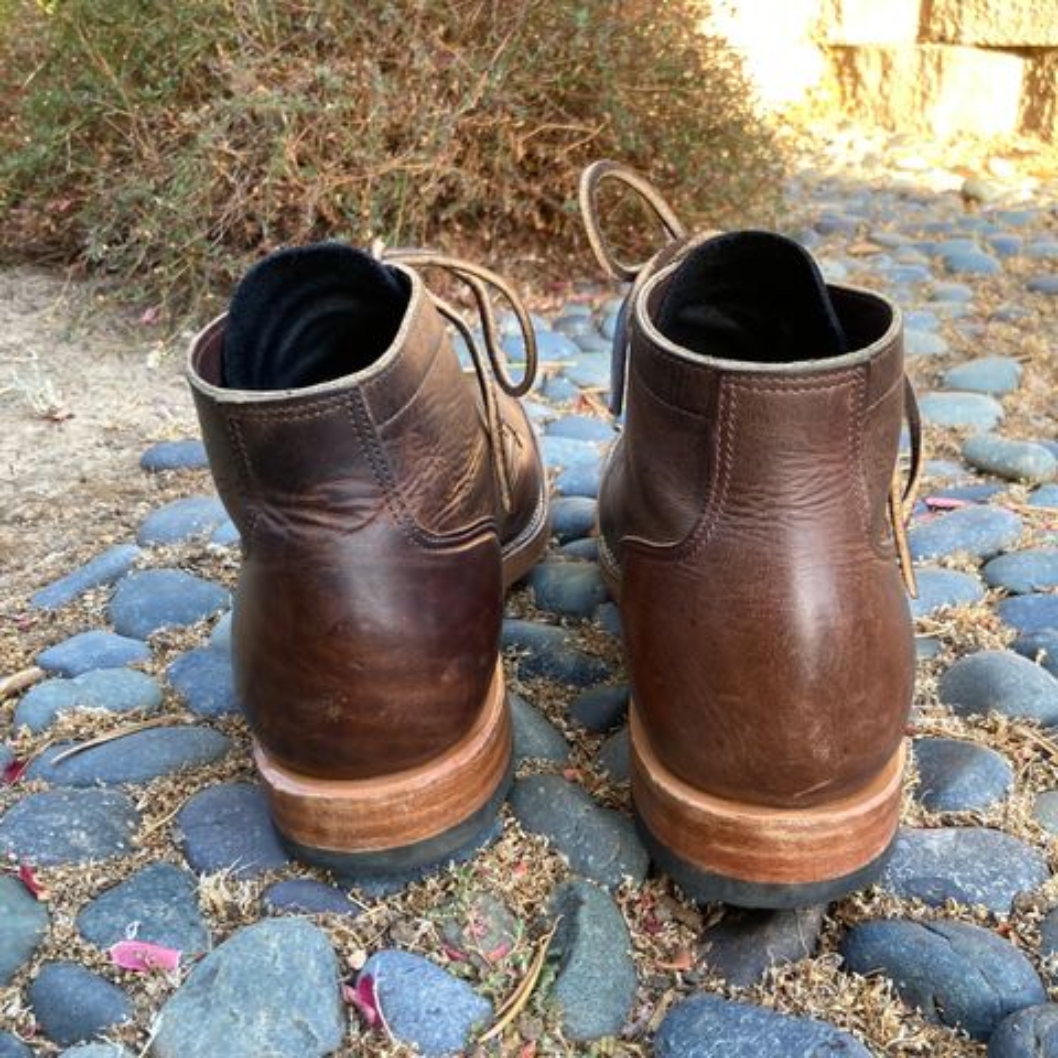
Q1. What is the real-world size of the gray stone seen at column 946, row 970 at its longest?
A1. 5.5 centimetres.

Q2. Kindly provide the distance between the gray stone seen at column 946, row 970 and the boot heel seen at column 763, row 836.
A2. 6.1 centimetres.

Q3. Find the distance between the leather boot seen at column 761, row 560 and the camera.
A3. 48.2 centimetres.

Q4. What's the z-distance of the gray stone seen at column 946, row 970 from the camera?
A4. 49.7 centimetres.

